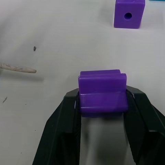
> Am I right that the purple block located at [102, 90] is wider than 5 centimetres? Reply YES or NO.
NO
> Estimate the camera's range to the purple block located at [102, 90]. Reply in plain English.
8.4 centimetres or so.
